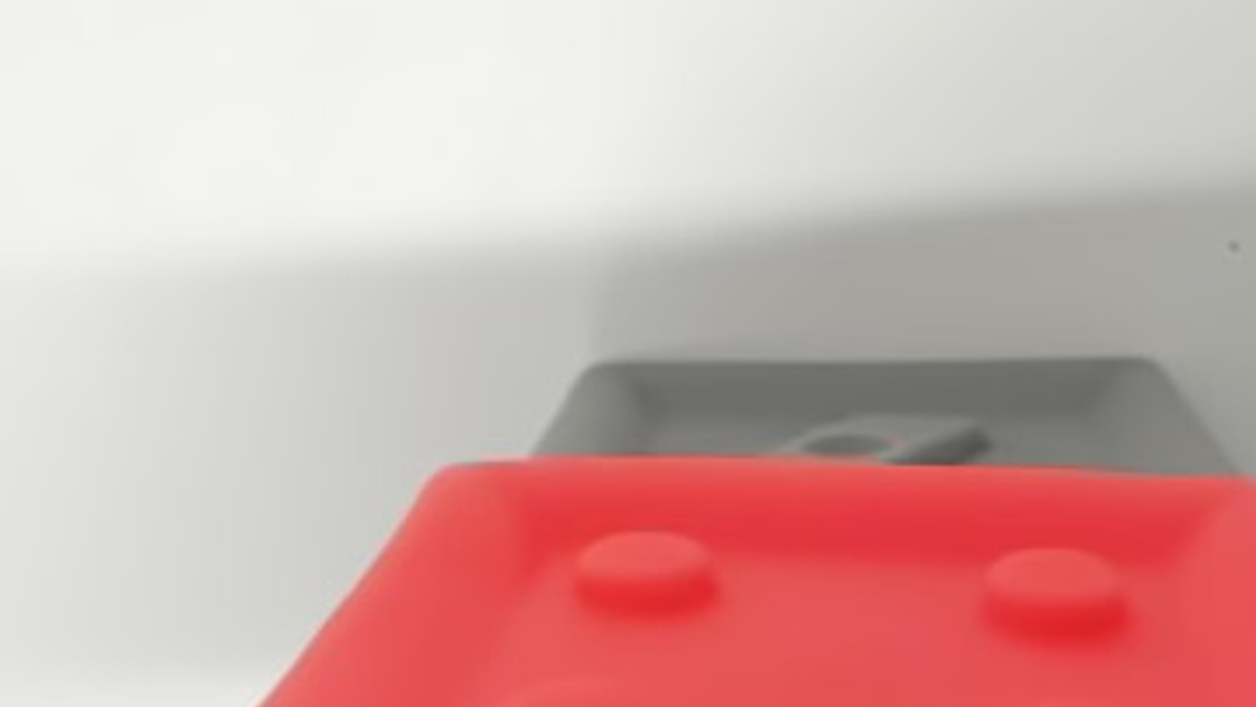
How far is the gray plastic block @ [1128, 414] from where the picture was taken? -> 6.2in.
